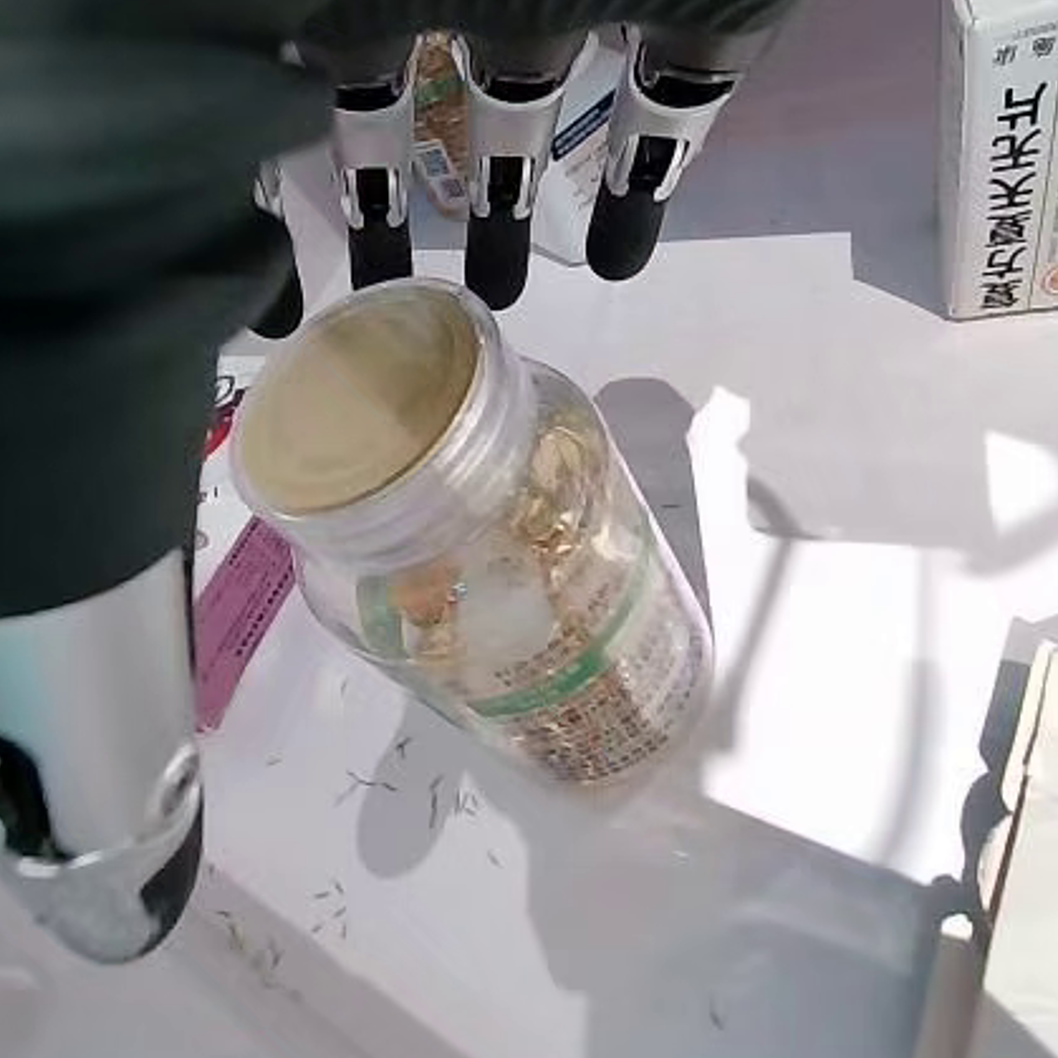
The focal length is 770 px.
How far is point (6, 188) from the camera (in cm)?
4.4
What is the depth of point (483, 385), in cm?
10.1
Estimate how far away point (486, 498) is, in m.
0.105
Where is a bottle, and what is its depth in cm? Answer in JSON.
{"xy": [448, 488], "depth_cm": 10.1}
